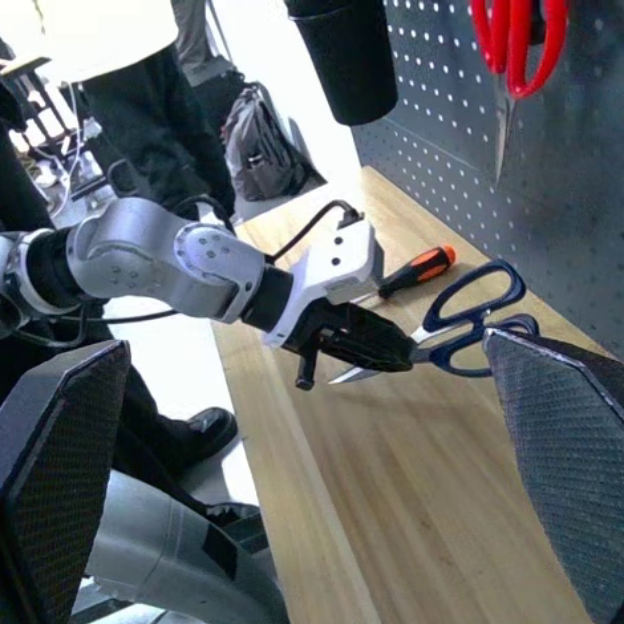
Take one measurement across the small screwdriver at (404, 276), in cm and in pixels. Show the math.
Real size ≈ 8.4 cm
Endpoints: (378, 290), (454, 252)
Size in the image = √((454 - 378)² + (290 - 252)²) = 85 px
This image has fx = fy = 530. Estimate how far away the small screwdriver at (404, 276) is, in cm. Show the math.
Distance from the camera = focal length × real size / size in the image = 530 × 8.4 / 85 = 52.4 cm
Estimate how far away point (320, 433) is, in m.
0.427
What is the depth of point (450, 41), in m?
0.413
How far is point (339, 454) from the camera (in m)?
0.405
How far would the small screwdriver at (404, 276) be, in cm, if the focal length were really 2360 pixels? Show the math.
Distance from the camera = focal length × real size / size in the image = 2360 × 8.4 / 85 = 233.2 cm
